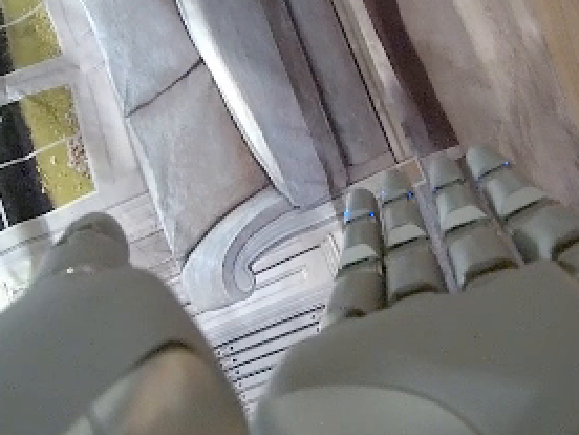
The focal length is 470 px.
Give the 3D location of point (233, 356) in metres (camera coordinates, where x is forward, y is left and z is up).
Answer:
(0.581, 0.064, -0.150)

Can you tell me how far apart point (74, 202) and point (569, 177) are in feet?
1.975

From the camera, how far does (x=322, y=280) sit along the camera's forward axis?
20.51 inches

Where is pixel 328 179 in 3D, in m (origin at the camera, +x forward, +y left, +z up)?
(0.508, -0.044, 0.039)

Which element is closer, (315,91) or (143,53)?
(315,91)

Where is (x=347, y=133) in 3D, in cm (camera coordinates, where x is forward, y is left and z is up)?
(50.3, -6.5, 8.6)

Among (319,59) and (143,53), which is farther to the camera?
(143,53)

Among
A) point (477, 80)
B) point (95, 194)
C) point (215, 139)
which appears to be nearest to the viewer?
point (477, 80)

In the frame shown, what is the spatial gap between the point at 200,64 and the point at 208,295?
0.261 meters

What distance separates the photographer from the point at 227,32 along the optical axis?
1.770 ft

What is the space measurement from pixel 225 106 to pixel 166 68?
10.0cm

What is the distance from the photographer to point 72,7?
25.82 inches

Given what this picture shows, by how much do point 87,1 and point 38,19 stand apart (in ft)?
0.321

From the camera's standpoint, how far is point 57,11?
2.196ft

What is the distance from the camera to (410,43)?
0.500m

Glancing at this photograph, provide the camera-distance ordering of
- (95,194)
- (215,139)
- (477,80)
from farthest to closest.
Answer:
(95,194) > (215,139) > (477,80)

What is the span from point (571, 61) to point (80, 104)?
23.58 inches

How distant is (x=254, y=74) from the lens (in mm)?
531

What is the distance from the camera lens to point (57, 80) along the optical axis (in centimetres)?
66.1

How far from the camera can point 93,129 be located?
0.644 metres

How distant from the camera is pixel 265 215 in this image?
55.3cm

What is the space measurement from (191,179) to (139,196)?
7.7 centimetres

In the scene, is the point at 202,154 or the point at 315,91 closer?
the point at 315,91
